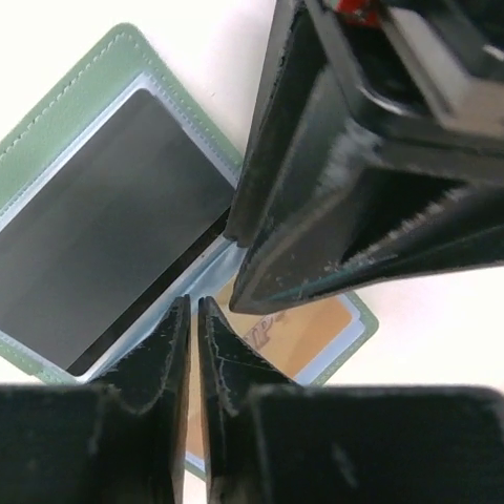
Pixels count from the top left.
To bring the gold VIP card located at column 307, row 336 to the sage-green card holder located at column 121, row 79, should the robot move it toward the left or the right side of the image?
left
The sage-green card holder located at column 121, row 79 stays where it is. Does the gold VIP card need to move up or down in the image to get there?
up
